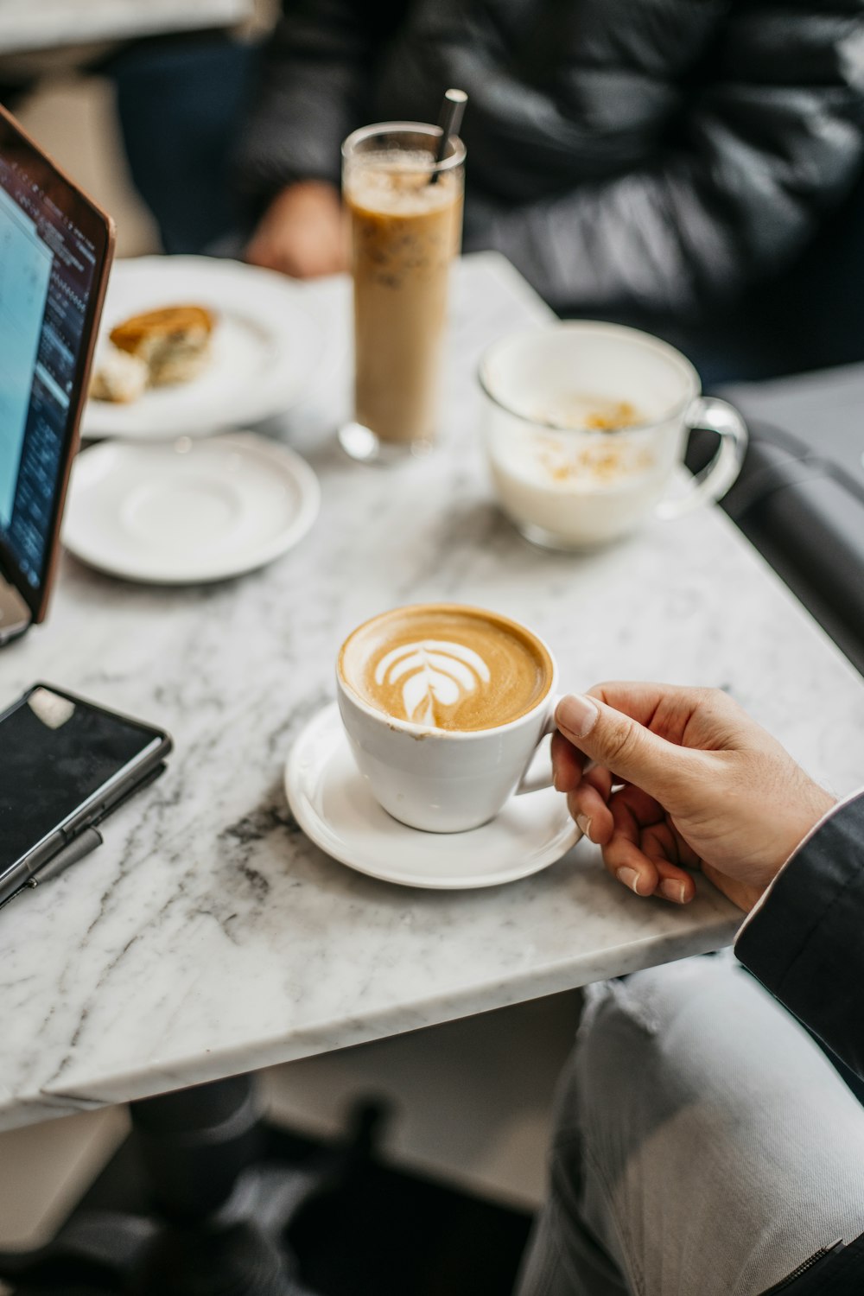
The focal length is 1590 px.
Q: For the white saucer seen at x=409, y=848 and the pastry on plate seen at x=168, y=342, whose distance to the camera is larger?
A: The pastry on plate.
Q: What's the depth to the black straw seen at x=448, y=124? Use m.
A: Looks like 0.785 meters.
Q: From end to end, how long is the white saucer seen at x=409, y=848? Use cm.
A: Maybe 11.3 centimeters.
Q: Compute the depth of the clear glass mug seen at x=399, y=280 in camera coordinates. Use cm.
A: About 81.2 centimeters from the camera.
